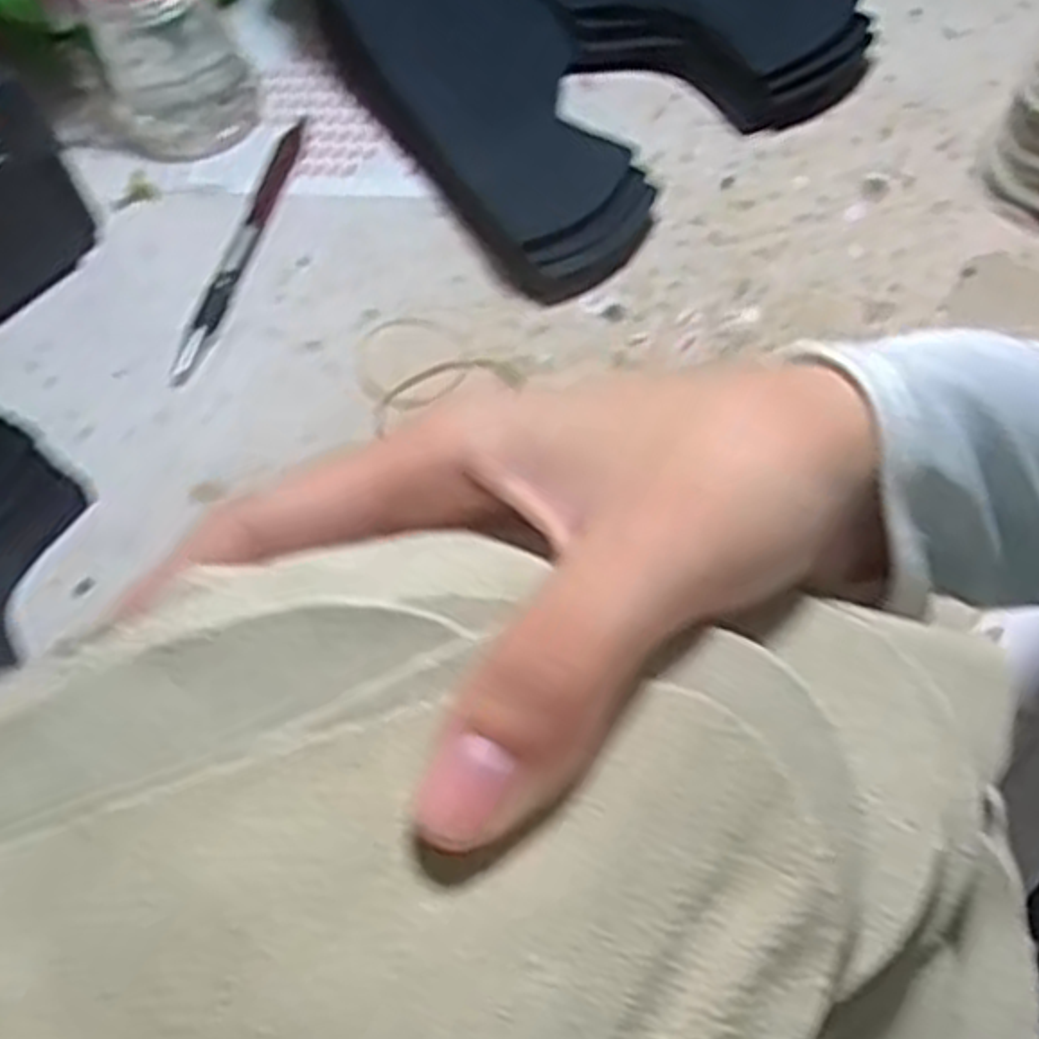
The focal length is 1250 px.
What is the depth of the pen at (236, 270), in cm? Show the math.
Opposite edges: (305, 121), (174, 388)
Real size across the line of sight ≈ 12.5 cm
Size in pixels = √((305 - 174)² + (388 - 121)²) = 297 px
Depth = focal length · real size / size in pixels = 1250 · 12.5 / 297 = 52.6 cm
